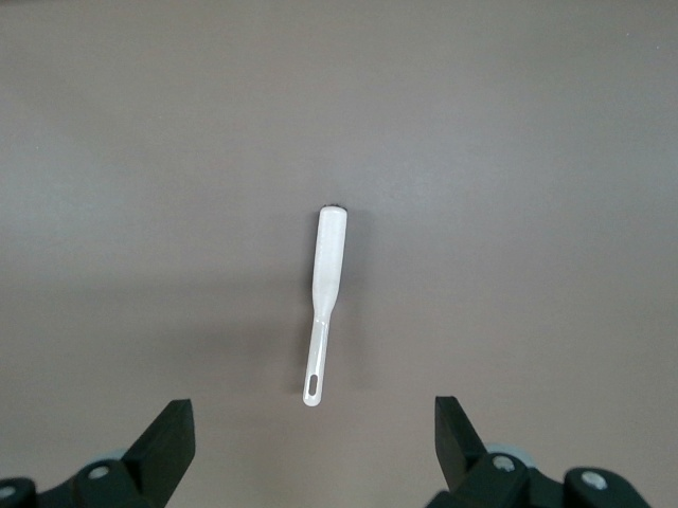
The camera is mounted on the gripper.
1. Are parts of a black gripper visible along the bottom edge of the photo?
Yes, on both sides.
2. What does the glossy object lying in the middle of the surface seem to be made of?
Apparently smooth plastic.
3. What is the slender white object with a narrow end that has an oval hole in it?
It appears to be a white handled utensil or tool, lying on a plain surface.
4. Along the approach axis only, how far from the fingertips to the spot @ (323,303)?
41.3 cm
